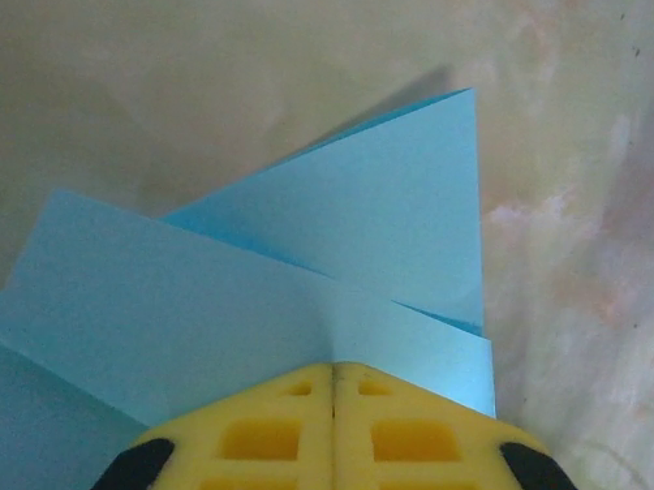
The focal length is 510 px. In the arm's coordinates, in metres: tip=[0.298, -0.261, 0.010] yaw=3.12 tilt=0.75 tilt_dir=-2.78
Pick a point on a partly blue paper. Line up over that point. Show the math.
Partly blue paper: pixel (162, 319)
Spot straight below the gripper: (334, 356)
Gap right in the picture ≈ -0.032 m
Gap up in the picture ≈ 0.018 m
Picture right, in the arm's axes = (cos(yaw), sin(yaw)) = (cos(3.12), sin(3.12)) = (-1.000, 0.022)
Picture up, in the arm's axes = (-sin(yaw), cos(yaw)) = (-0.022, -1.000)
Move = gap right * picture right + gap up * picture up = -0.032 * (-1.000, 0.022) + 0.018 * (-0.022, -1.000) = (0.032, -0.019) m
New position = tip + move = (0.298, -0.261) + (0.032, -0.019) = (0.330, -0.280) m
Distance to move = sqrt(0.032^2 + (-0.019)^2) = 0.037 m
Lined up before the move (within 0.02 m)? 0.037 >= 0.02, so no
